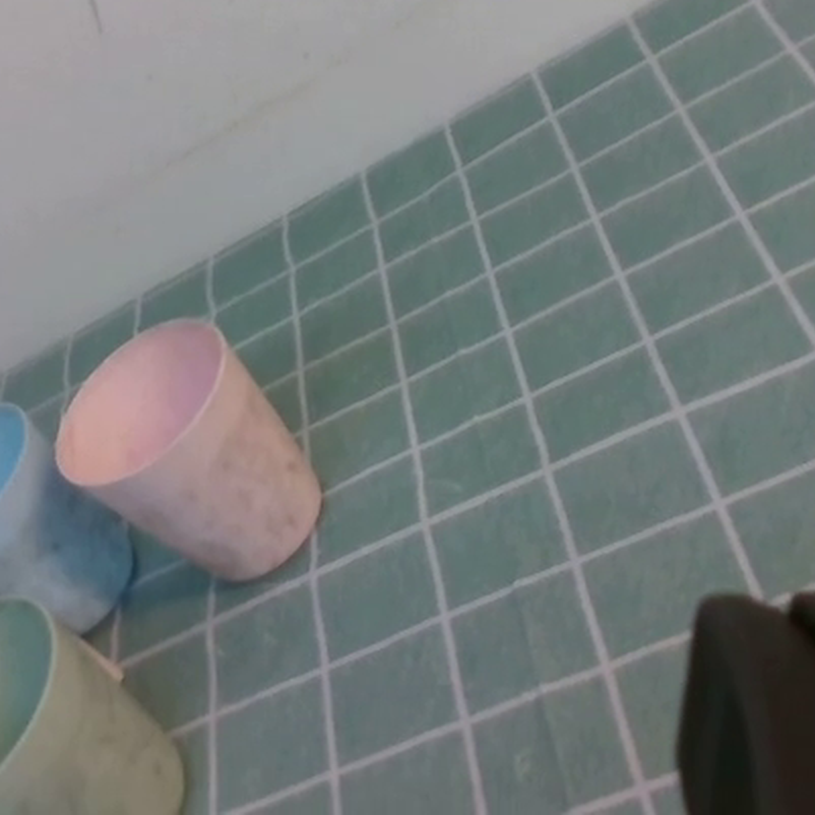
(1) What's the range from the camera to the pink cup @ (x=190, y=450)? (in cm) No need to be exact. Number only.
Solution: 41
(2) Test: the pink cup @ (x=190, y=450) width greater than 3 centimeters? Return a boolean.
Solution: true
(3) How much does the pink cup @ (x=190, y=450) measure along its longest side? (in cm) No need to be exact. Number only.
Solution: 10
